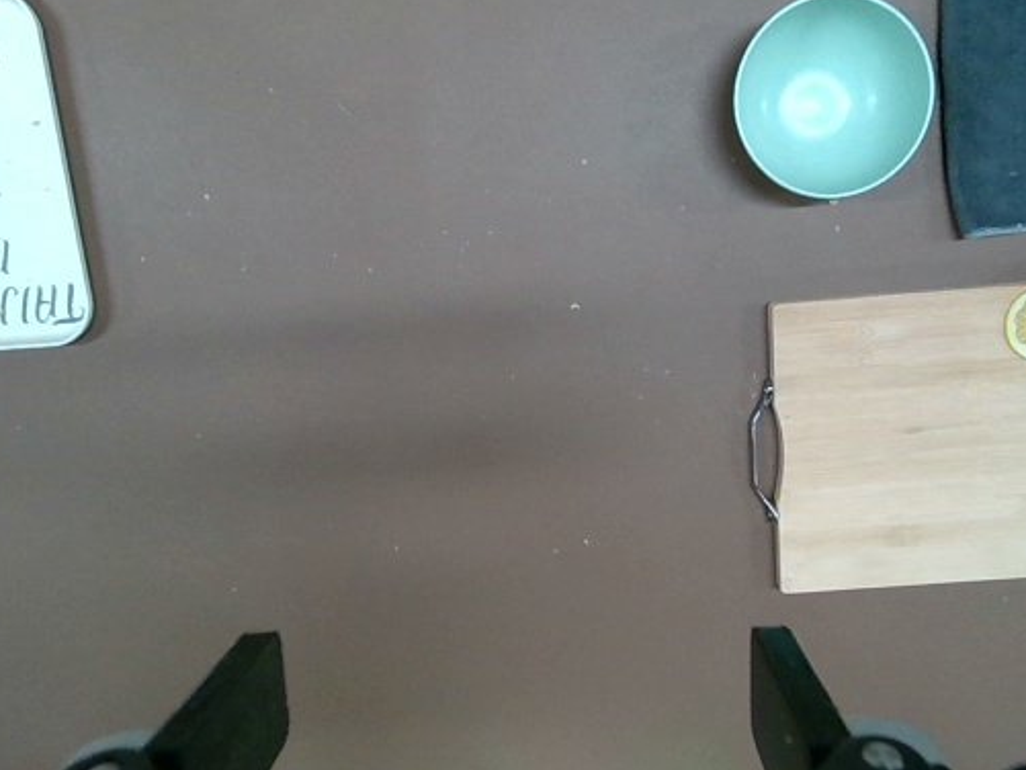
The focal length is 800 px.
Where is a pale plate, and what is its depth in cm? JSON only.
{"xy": [1, 279], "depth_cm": 61.0}
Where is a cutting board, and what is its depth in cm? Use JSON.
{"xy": [932, 447], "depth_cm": 61.7}
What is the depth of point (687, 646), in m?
0.662
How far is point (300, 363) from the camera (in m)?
0.622
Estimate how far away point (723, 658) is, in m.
0.663
